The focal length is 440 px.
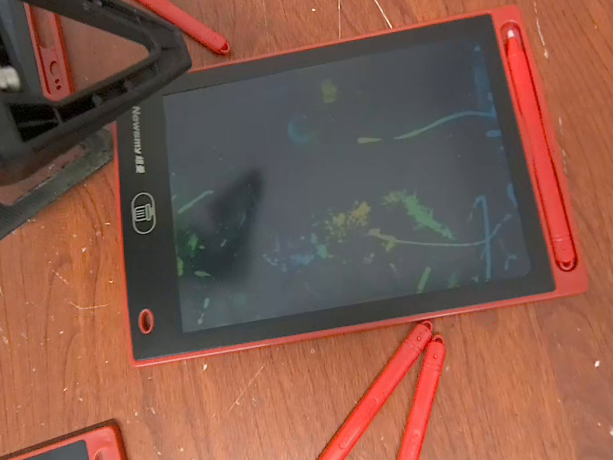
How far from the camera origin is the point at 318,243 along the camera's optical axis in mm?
219

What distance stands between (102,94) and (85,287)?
10.8 centimetres

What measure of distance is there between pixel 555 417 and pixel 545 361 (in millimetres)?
23

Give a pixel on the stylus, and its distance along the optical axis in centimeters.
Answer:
[536, 151], 21.7 centimeters

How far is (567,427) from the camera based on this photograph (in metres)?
0.187

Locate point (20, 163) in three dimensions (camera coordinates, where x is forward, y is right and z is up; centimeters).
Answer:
(13.0, -7.9, 1.7)

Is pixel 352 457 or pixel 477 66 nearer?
pixel 352 457

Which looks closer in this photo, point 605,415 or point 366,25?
point 605,415

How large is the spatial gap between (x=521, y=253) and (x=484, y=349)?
0.047 m

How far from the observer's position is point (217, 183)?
0.233 meters

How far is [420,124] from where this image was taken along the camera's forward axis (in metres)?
0.227

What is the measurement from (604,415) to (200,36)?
0.885 feet

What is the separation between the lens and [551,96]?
22.4cm

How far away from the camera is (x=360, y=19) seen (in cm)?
24.6

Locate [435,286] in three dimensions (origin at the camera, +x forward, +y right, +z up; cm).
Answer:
(20.8, 6.3, -2.6)

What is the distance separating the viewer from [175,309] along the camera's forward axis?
220mm

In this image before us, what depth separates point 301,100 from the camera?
0.238 meters
